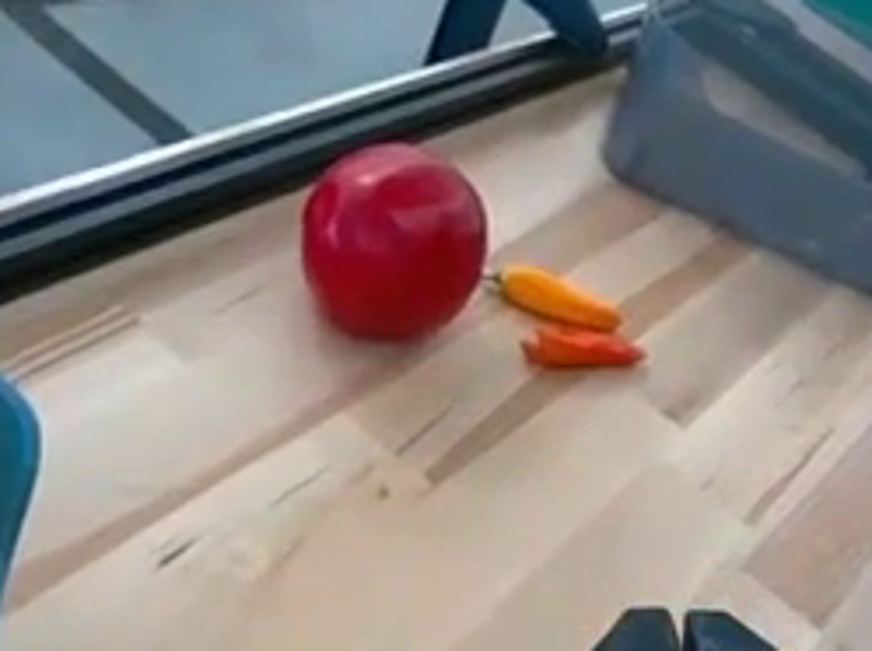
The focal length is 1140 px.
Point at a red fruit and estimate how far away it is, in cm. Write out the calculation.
Location: (393, 211)
Opposite edges: (393, 145), (393, 337)
Size in pixels = 337 − 145 = 192 px
Actual size ≈ 6.9 cm
Distance from the camera = focal length × actual size ÷ size in pixels = 1140 × 6.9 ÷ 192 = 41.0 cm
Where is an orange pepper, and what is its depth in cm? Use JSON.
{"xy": [544, 292], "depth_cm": 47.1}
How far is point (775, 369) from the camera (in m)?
0.52
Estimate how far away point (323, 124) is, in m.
0.48
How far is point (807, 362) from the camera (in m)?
0.53
